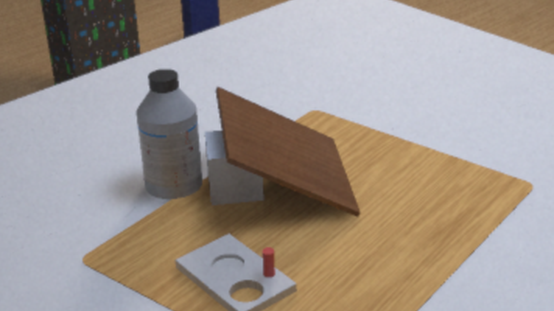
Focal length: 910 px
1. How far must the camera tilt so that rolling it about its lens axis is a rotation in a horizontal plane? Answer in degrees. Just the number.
59
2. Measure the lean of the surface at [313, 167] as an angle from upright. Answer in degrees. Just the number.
58
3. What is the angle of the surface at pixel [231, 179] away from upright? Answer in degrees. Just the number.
0
